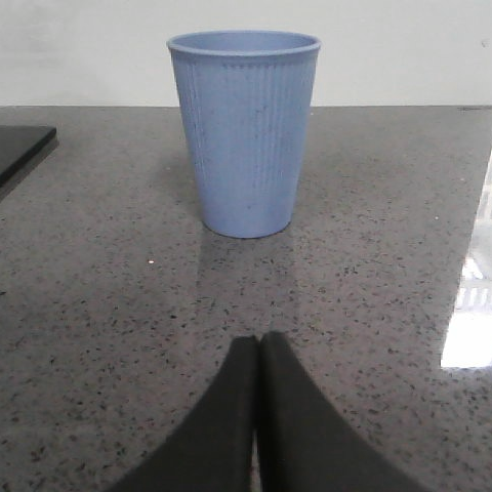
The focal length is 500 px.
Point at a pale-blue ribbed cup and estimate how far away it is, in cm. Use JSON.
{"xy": [245, 134], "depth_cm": 25.6}
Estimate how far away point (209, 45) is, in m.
0.295
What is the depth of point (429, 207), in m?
0.340
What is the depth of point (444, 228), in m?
0.315
